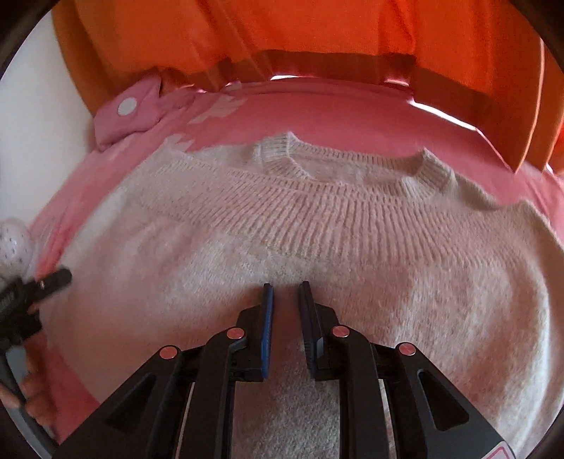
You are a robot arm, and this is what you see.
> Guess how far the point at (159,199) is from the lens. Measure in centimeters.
approximately 18.2 cm
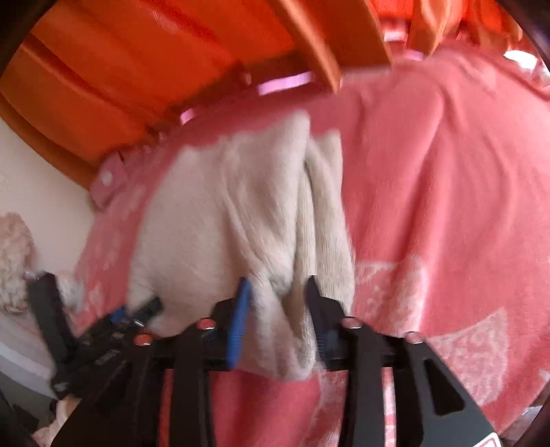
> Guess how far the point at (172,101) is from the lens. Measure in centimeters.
approximately 50.3 cm
